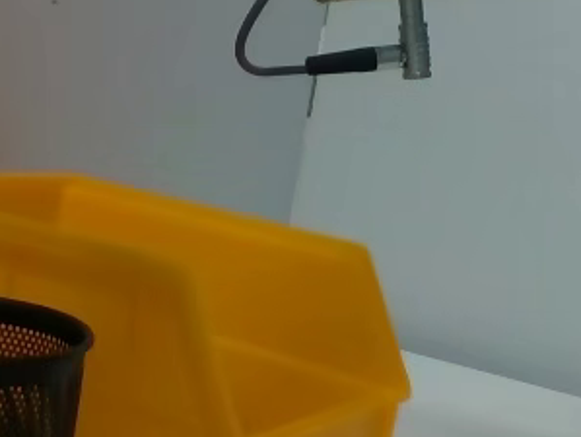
1. camera to the spot at pixel column 395, row 109 longer than camera to the spot at pixel column 88, row 434? Reply YES or NO.
YES
2. how far away is the spot at pixel column 82, row 8 from the camera in this shot
(in cm) Just the number.
66.6
3. Between the spot at pixel column 523, row 270 and the spot at pixel column 115, row 426, which is nearer the lens?
spot at pixel column 115, row 426
4. How far does the camera sit from the spot at pixel column 239, row 30? (in cm) Just the number.
81.3
5. Find the depth of the spot at pixel column 552, row 336. (in cm) Just the number.
86.0
6. Distance between the spot at pixel column 552, row 336 and the spot at pixel column 115, row 426 please
(in cm) Just the number.
47.6
